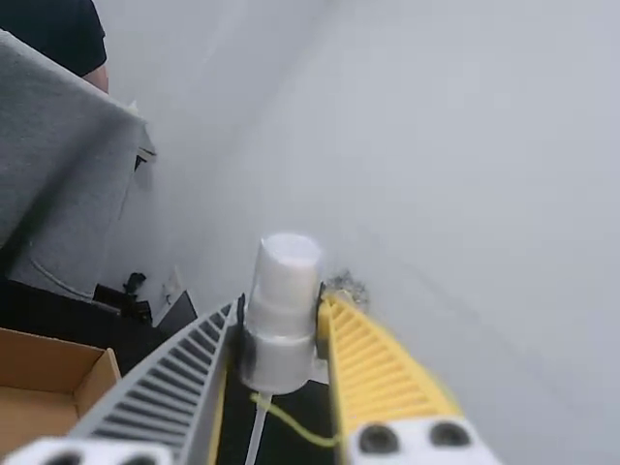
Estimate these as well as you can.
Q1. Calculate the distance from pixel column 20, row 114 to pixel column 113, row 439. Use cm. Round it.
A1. The distance is about 58 cm.

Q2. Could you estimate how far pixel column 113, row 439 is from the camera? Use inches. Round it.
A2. Close to 3 in.

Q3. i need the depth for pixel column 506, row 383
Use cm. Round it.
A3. Pixel column 506, row 383 sits about 73 cm away.

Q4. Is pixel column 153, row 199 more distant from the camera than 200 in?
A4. No

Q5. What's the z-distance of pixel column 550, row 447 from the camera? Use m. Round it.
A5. I'd say 0.66 m.

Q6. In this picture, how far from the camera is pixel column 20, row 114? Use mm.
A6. Approximately 539 mm.

